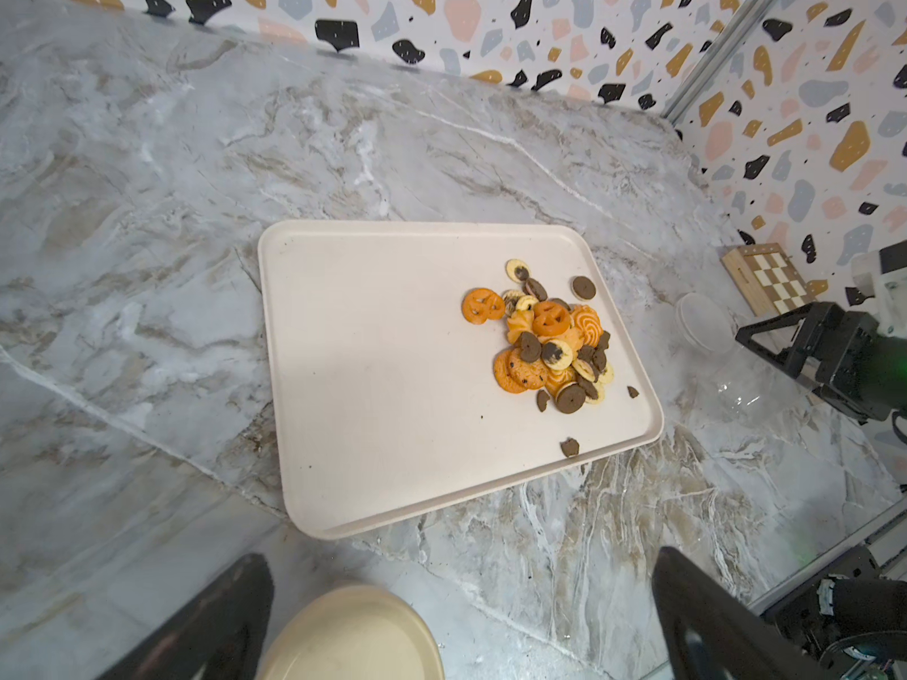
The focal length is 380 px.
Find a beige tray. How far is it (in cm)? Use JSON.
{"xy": [403, 435], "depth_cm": 32.0}
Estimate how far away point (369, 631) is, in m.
0.171
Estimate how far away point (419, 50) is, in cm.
55.8
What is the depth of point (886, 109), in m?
0.539
